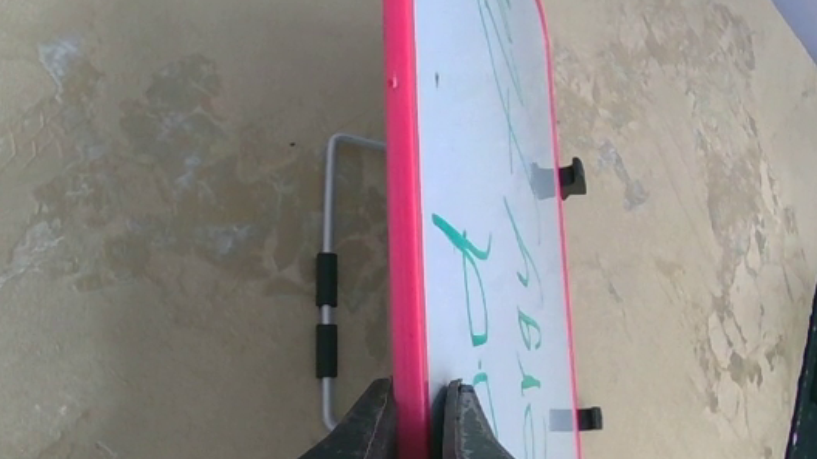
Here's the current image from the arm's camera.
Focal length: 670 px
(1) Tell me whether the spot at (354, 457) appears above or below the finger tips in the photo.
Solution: below
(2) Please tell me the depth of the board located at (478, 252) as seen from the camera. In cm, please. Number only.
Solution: 18.9
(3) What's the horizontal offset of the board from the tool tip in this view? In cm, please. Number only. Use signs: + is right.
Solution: +1.4
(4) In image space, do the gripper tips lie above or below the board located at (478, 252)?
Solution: below
